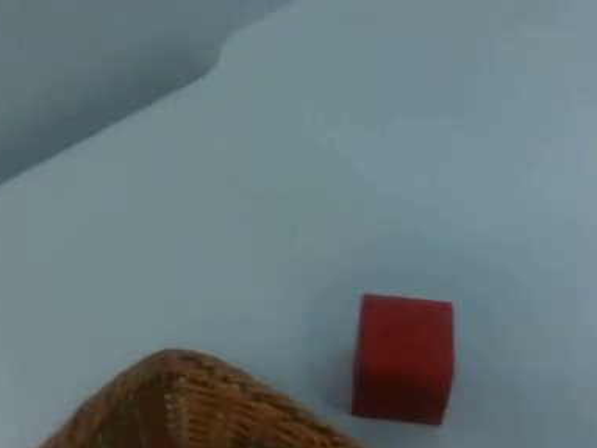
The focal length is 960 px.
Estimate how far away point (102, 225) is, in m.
0.639
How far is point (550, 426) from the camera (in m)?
0.523
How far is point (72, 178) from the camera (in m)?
0.672
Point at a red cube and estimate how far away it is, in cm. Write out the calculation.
Pixel: (402, 356)
Edges: (398, 420), (411, 298)
Apparent size = sqrt((411 - 398)^2 + (420 - 298)^2) = 123 px
Real size ≈ 6.7 cm
Depth = focal length * real size / apparent size = 960 * 6.7 / 123 = 52.3 cm
